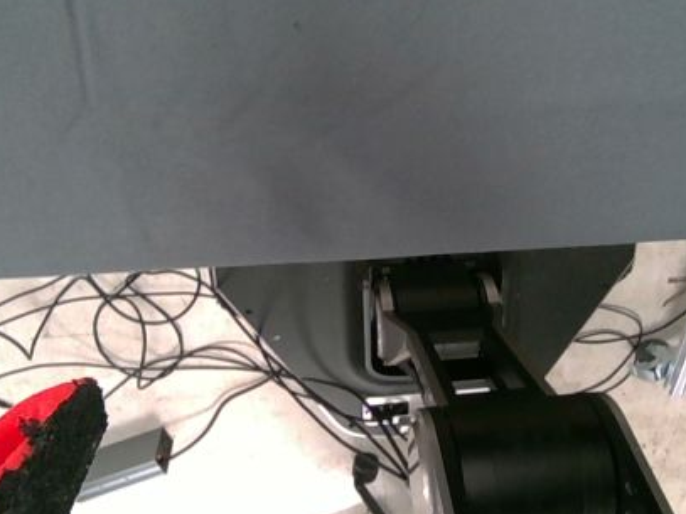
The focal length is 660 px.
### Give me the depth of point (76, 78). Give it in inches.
Maybe 8 in.

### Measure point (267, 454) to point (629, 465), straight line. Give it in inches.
Around 40 in, point to point.

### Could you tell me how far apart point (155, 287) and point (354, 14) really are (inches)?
Roughly 41 in.

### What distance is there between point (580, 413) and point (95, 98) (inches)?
I'd say 18 in.

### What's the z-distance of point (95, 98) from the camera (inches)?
8 in from the camera.

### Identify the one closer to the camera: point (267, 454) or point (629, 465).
That's point (629, 465).

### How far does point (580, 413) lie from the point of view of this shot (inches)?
About 21 in from the camera.

